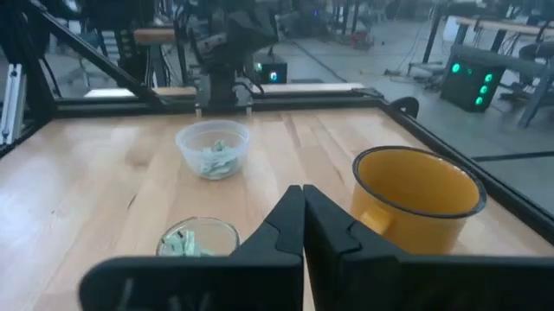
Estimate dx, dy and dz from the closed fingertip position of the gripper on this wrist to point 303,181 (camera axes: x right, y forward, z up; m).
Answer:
(0.027, 0.289, -0.019)

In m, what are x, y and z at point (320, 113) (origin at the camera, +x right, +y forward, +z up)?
(0.096, 0.613, 0.091)

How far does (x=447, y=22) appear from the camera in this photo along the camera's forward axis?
3525 mm

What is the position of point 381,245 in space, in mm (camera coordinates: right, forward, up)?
(23, 62, -20)

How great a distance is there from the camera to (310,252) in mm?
89

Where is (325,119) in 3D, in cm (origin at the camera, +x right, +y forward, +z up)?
(10.3, 58.7, 7.4)

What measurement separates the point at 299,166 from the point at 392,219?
220mm

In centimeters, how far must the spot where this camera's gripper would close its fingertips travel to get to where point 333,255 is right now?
4.3

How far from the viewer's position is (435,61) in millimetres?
3720

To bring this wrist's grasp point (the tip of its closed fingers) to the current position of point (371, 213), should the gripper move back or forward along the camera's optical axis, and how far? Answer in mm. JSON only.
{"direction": "forward", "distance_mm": 120}

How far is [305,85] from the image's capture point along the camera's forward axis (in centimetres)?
77.4

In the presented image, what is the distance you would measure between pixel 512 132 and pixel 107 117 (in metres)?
3.253

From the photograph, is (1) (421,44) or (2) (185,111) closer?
(2) (185,111)

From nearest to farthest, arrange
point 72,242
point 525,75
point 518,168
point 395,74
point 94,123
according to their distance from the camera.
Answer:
point 72,242 < point 94,123 < point 518,168 < point 525,75 < point 395,74

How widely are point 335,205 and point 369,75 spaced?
3.992 metres

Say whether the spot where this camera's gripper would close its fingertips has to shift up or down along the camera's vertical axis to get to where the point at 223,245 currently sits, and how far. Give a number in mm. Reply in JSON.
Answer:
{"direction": "down", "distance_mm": 61}

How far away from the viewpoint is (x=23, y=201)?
0.343 m

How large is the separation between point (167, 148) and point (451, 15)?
4155mm

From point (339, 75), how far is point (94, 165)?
3.357 m

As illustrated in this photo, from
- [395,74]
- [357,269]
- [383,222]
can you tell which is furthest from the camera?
[395,74]

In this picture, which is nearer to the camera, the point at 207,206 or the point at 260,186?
the point at 207,206

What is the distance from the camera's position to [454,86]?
10.408 feet

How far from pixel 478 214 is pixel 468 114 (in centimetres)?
320.0

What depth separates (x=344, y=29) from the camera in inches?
172.17

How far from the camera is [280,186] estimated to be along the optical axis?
0.389 m

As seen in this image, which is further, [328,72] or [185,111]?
[328,72]

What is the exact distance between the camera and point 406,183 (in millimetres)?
302
